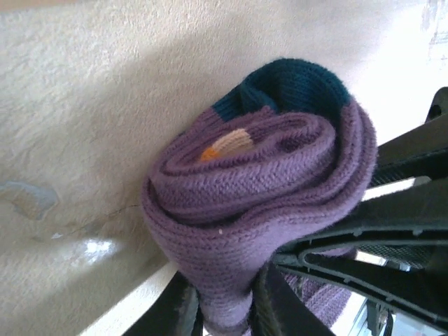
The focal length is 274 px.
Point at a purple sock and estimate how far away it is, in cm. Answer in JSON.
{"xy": [259, 203], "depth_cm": 6.6}
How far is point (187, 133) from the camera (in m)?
0.09
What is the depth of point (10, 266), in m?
0.07
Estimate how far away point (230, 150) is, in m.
0.08
